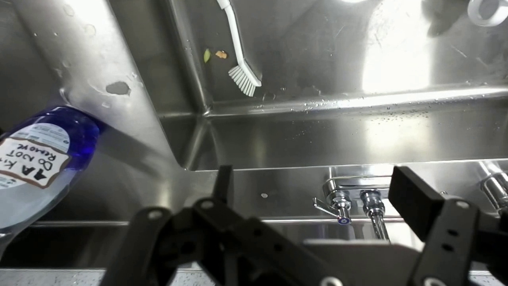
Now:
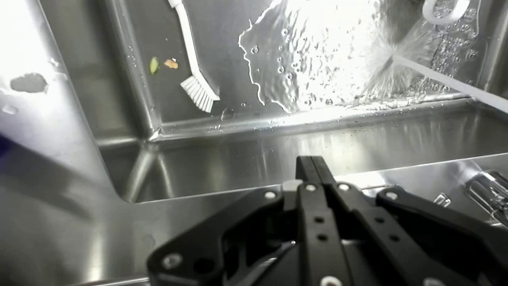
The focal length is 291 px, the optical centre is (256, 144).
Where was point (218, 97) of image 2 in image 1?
[260, 84]
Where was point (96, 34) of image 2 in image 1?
[161, 38]
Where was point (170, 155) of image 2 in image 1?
[219, 130]
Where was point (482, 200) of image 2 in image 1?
[492, 197]
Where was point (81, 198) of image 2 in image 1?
[154, 164]
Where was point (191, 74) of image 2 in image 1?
[237, 64]
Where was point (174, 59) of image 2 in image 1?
[223, 51]
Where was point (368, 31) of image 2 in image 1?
[409, 25]
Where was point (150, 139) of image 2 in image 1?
[203, 114]
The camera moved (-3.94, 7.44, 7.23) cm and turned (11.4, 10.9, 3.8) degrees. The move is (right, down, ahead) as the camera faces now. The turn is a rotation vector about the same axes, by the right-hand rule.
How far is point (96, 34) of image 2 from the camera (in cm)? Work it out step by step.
Match in image 1: (161, 38)
Lens distortion: small
Without the rotation = (161, 38) rotated by (-11.4, -10.9, -3.8) degrees = (96, 102)
Shift in y = 102 - 34 = 68 px
Pixels from centre = 102 - 144 = -42 px
Depth = (focal length * move down - pixels from centre * move ahead) / shift = (291 * 7.44 - (-42) * 7.23) / 68 = (2165.04 - (-303.66)) / 68 = 2468.7 / 68 = 36.3 cm
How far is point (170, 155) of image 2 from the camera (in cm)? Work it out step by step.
Match in image 1: (219, 130)
Lens distortion: small
Without the rotation = (219, 130) rotated by (-11.4, -10.9, -3.8) degrees = (161, 194)
Shift in y = 194 - 155 = 39 px
Pixels from centre = 194 - 144 = 50 px
Depth = (focal length * move down - pixels from centre * move ahead) / shift = (291 * 7.44 - 50 * 7.23) / 39 = (2165.04 - 361.5) / 39 = 1803.54 / 39 = 46.2 cm
